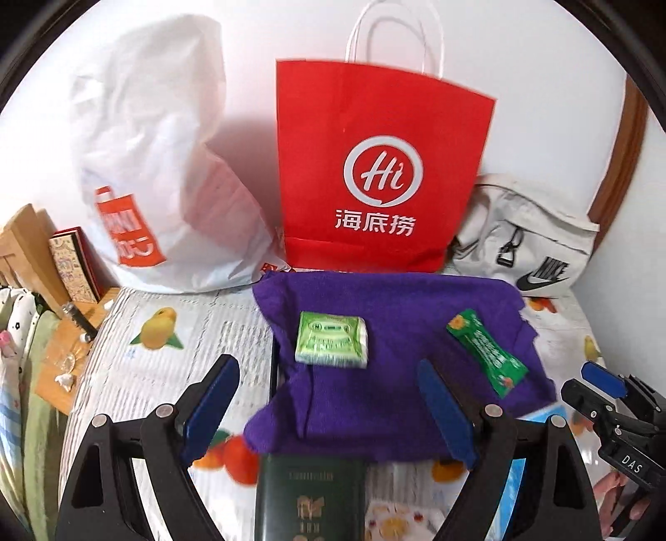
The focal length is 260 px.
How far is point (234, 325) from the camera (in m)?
0.29
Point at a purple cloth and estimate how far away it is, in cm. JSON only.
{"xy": [373, 414], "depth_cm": 23.2}
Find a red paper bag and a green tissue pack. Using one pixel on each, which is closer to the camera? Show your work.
Red paper bag: at (380, 149), depth ≈ 22.8 cm
Green tissue pack: at (329, 341), depth ≈ 25.2 cm
Compare the depths: 22.8 < 25.2
Closer: red paper bag
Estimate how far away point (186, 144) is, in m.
0.16
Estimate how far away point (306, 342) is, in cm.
25.1
